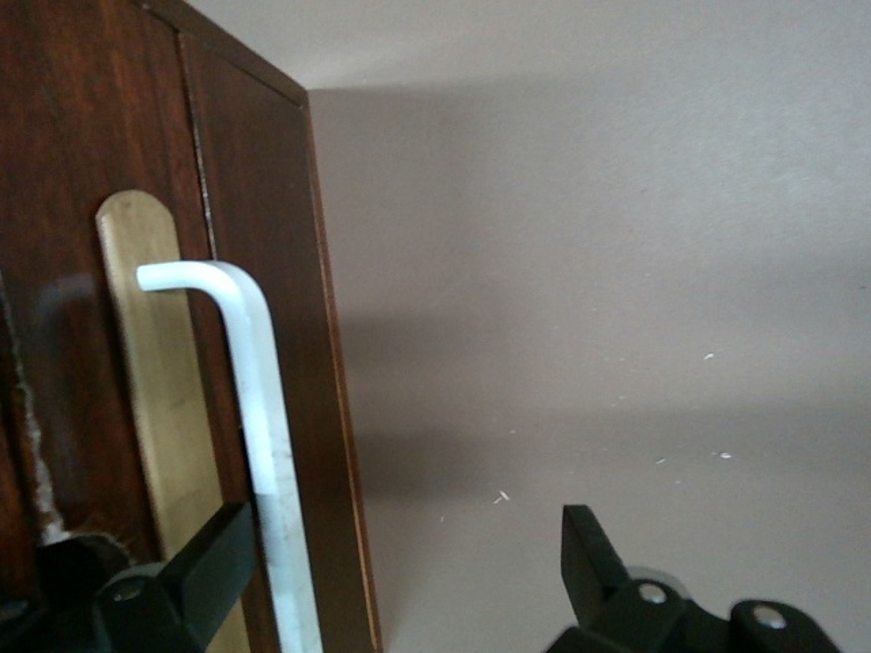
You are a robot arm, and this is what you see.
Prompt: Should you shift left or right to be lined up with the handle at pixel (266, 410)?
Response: Left.

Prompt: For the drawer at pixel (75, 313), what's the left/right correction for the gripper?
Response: 3.1in left.

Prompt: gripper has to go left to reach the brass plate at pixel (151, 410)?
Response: Yes.

